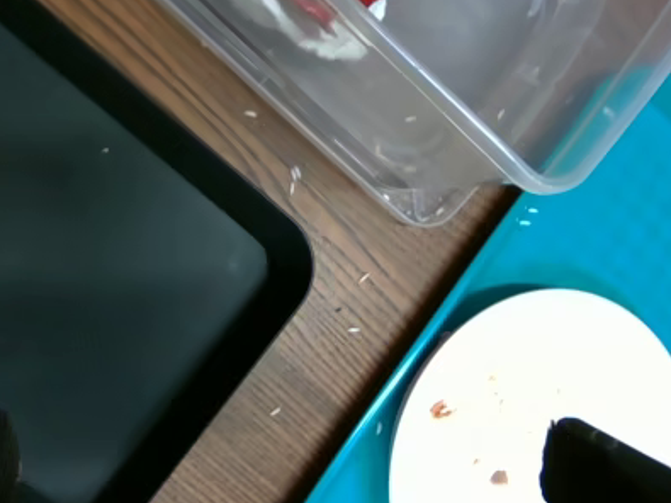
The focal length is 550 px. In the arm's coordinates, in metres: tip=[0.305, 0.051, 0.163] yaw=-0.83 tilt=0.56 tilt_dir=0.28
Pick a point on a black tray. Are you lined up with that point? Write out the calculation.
Black tray: at (14, 254)
Going straight down, the gripper lands at: (180, 328)
Error right in the picture ≈ -0.073 m
Error up in the picture ≈ 0.033 m
Picture right, in the arm's axes = (cos(yaw), sin(yaw)) = (cos(-0.83), sin(-0.83)) = (0.675, -0.738)
Picture up, in the arm's axes = (-sin(yaw), cos(yaw)) = (0.738, 0.675)
Move = error right · picture right + error up · picture up = -0.073 · (0.675, -0.738) + 0.033 · (0.738, 0.675) = (-0.025, 0.076) m
New position = tip + move = (0.305, 0.051) + (-0.025, 0.076) = (0.280, 0.127) m
Distance to move = √((-0.025)² + 0.076²) = 0.080 m
Lined up (within 0.02 m)? 0.080 ≥ 0.02, so no
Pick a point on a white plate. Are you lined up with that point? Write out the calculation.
White plate: at (554, 359)
Going straight down, the gripper lands at: (180, 328)
Error right in the picture ≈ 0.200 m
Error up in the picture ≈ -0.019 m
Picture right, in the arm's axes = (cos(yaw), sin(yaw)) = (cos(-0.83), sin(-0.83)) = (0.675, -0.738)
Picture up, in the arm's axes = (-sin(yaw), cos(yaw)) = (0.738, 0.675)
Move = error right · picture right + error up · picture up = 0.200 · (0.675, -0.738) + (-0.019) · (0.738, 0.675) = (0.121, -0.160) m
New position = tip + move = (0.305, 0.051) + (0.121, -0.160) = (0.426, -0.109) m
Distance to move = √(0.121² + (-0.160)²) = 0.201 m
Lined up (within 0.02 m)? 0.201 ≥ 0.02, so no
